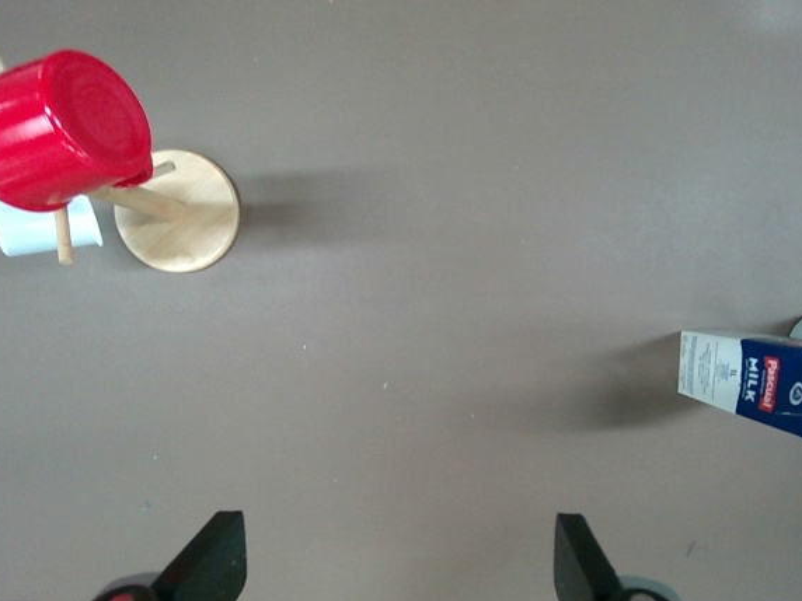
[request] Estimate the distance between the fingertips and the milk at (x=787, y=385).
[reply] 40.9 cm
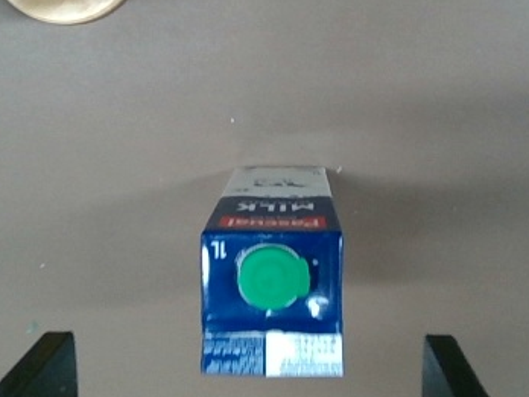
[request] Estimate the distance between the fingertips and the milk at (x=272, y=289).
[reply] 13.0 cm
